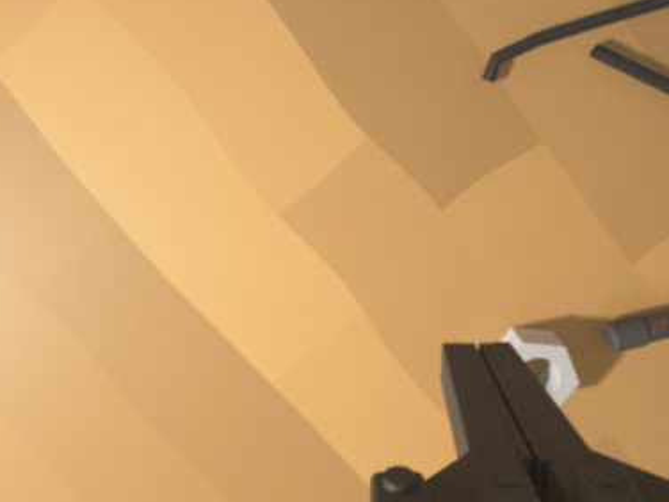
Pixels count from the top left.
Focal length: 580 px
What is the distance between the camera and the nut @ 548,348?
19.7 centimeters
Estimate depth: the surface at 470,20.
18.2 centimeters
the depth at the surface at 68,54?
18.6 centimeters
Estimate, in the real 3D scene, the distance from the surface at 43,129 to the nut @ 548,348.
18.4 centimeters
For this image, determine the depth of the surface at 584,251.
20.2 centimeters
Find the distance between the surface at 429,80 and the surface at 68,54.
11.7 centimeters
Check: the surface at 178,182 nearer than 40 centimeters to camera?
yes
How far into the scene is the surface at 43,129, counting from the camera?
19.3 centimeters
